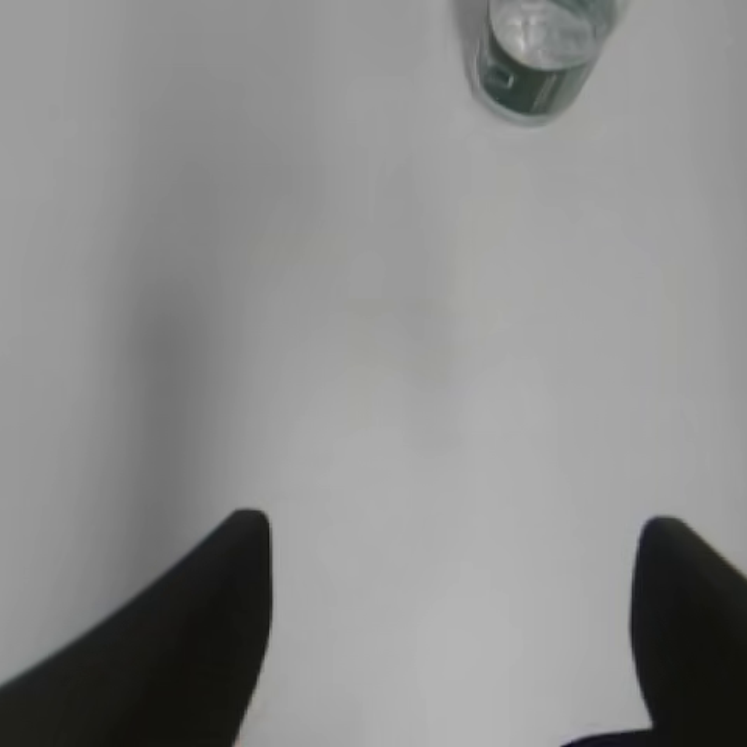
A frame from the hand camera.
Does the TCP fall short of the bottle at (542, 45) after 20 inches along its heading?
no
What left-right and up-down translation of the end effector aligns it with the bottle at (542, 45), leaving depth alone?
right 2 inches, up 3 inches
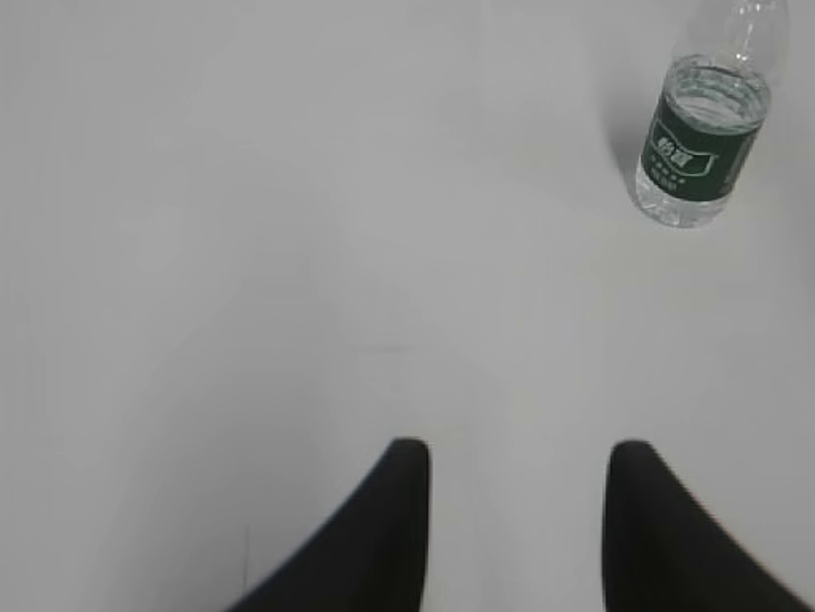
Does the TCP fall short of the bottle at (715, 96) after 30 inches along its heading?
no
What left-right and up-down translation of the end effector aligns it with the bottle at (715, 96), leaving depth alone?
right 4 inches, up 0 inches
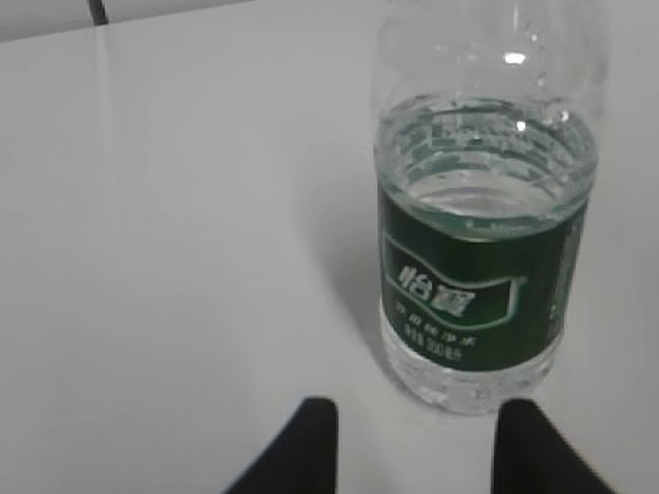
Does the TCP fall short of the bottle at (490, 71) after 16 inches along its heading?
no
